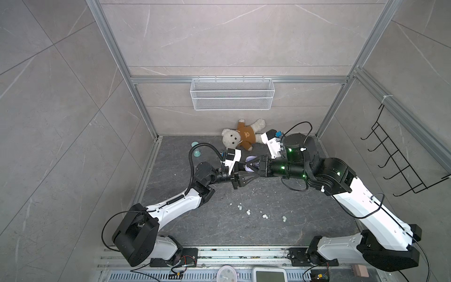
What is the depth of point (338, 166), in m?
0.405
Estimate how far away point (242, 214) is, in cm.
87.6
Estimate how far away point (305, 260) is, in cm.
74.4
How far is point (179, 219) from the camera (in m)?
0.857
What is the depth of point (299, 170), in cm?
45.3
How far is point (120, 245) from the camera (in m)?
0.433
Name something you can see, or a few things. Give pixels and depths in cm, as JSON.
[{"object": "white wire mesh basket", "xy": [203, 93], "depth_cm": 91.9}, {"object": "white teddy bear brown shirt", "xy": [231, 139], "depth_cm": 108.9}, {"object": "white digital scale", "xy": [270, 274], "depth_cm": 68.1}, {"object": "pink block", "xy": [360, 270], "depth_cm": 70.1}]
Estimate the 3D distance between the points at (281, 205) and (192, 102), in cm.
72.2
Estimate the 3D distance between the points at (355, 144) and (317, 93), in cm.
35.7
